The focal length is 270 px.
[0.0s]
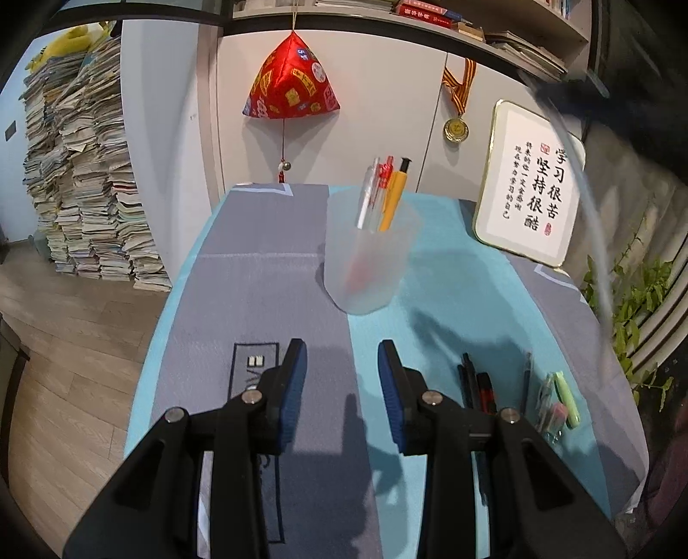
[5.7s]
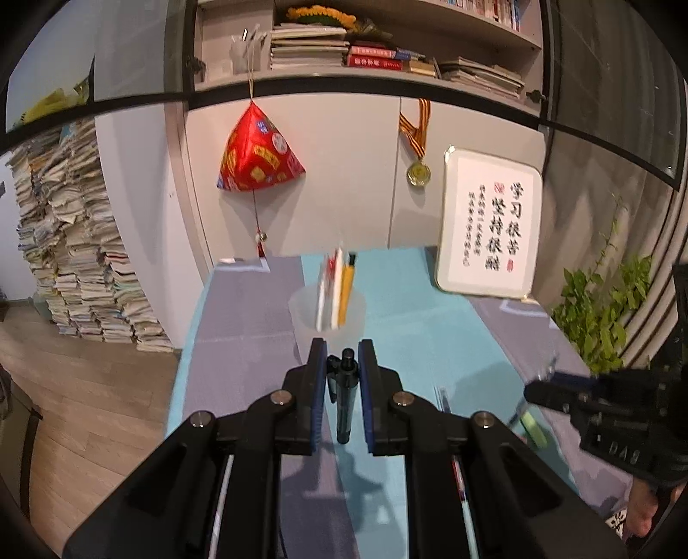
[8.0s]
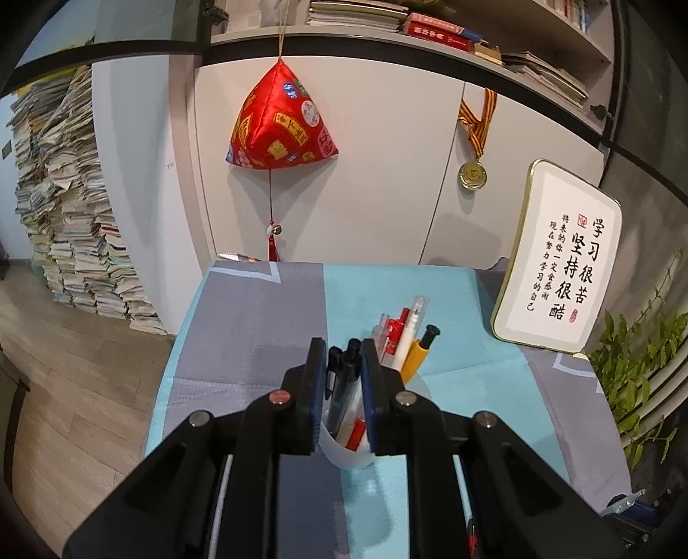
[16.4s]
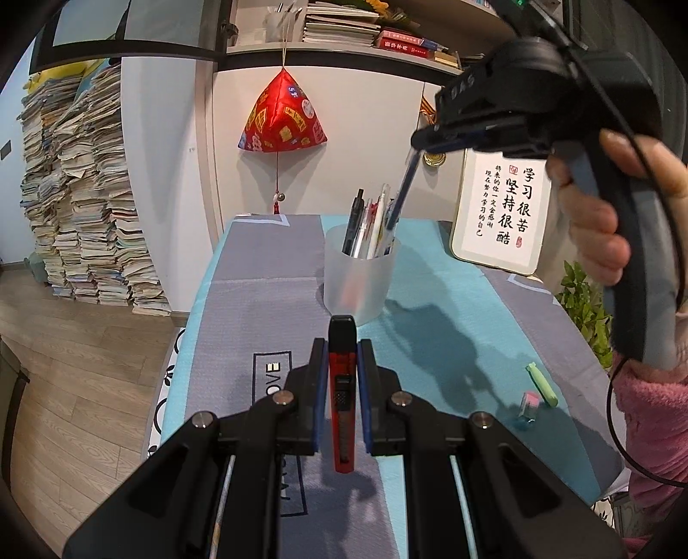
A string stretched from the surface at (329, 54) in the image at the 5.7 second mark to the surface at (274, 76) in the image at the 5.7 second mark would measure 15 cm.
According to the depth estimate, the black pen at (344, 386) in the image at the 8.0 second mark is 12 cm from the camera.
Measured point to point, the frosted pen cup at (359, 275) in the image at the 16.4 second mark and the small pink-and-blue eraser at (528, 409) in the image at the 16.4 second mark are 24 cm apart.
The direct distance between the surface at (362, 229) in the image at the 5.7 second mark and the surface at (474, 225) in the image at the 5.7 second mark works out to 37 cm.
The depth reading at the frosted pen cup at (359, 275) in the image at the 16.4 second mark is 25 cm.
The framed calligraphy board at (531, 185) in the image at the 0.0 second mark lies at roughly 32 cm from the camera.
